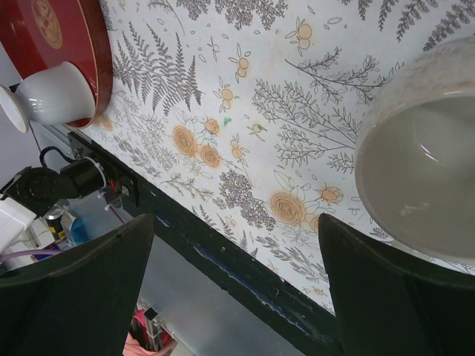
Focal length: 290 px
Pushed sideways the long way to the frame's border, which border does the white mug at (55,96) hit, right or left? Right.
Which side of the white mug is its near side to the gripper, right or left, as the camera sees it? Right.
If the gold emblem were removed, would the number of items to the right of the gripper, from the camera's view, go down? No.
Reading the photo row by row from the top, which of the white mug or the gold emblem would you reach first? The gold emblem.
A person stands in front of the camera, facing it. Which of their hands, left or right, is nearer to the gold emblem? Right.
